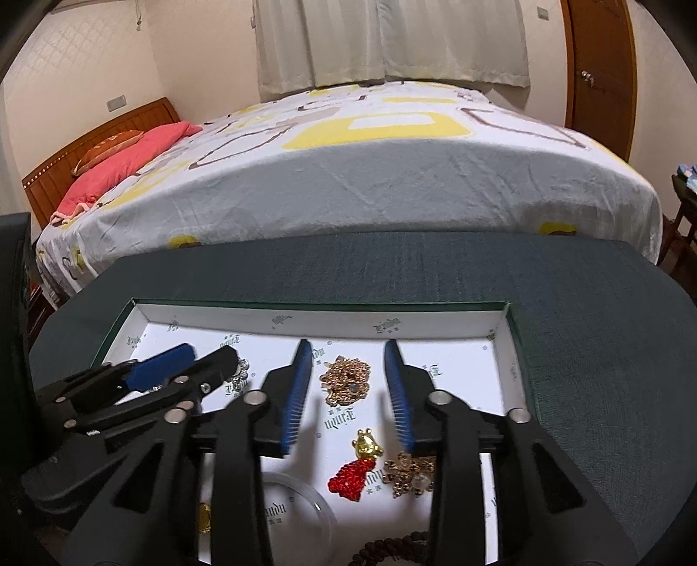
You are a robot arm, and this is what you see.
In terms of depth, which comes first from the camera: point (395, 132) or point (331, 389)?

Point (331, 389).

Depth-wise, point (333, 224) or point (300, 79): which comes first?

Point (333, 224).

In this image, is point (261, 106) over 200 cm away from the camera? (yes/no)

No.

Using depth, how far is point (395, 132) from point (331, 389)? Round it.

30 cm.

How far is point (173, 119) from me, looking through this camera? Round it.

146 cm.

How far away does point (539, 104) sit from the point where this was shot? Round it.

112 cm.

